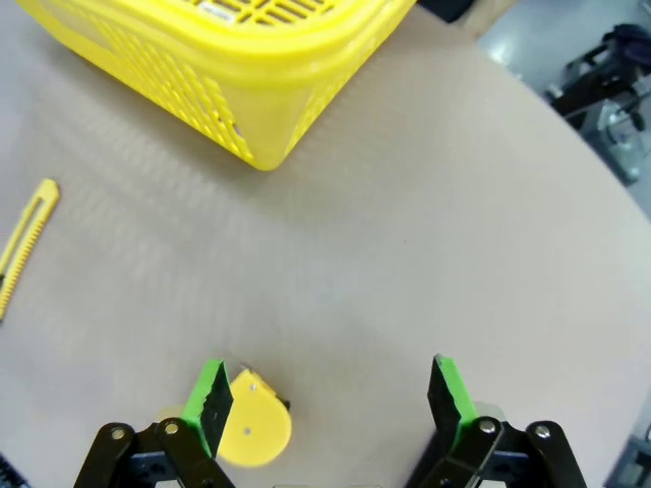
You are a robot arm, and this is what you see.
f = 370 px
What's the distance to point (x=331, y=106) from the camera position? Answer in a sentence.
Point (x=331, y=106) lies at roughly 11.1 inches from the camera.
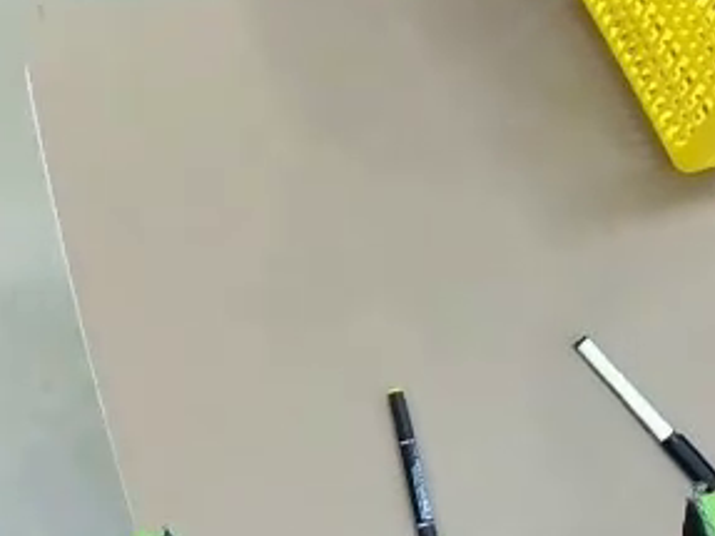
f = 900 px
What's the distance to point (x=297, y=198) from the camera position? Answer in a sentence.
Point (x=297, y=198) lies at roughly 23.6 inches from the camera.
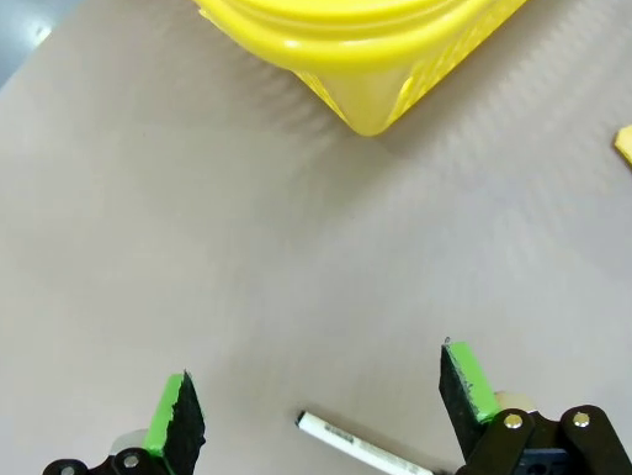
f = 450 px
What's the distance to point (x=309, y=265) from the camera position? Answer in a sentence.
Point (x=309, y=265) lies at roughly 9.8 inches from the camera.
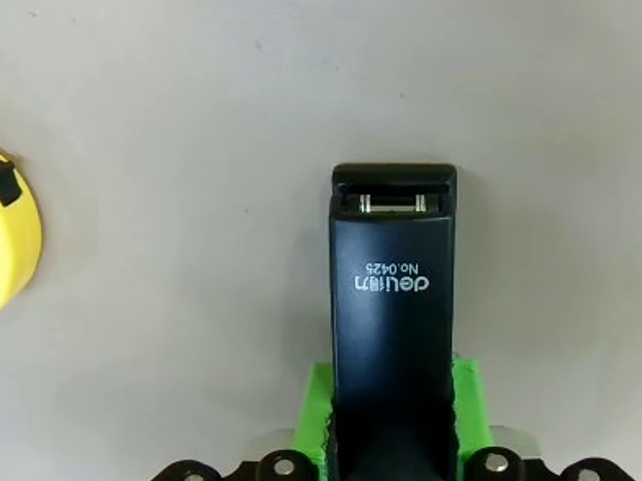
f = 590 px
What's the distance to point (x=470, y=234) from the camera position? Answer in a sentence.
Point (x=470, y=234) lies at roughly 6.3 inches from the camera.
